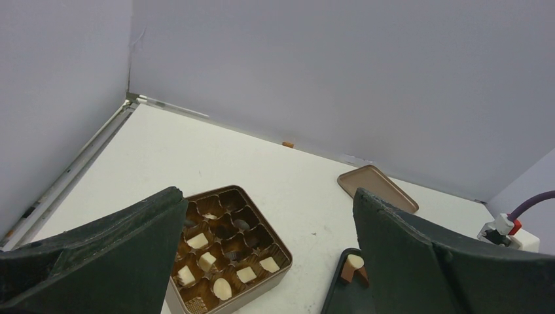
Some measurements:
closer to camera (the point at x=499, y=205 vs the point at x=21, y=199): the point at x=21, y=199
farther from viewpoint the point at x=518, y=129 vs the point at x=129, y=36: the point at x=518, y=129
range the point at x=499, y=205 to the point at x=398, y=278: 111.5 centimeters
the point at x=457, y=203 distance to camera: 87.7 centimeters
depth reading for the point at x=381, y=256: 10.7 centimeters
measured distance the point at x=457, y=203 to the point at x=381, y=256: 93.9 centimeters
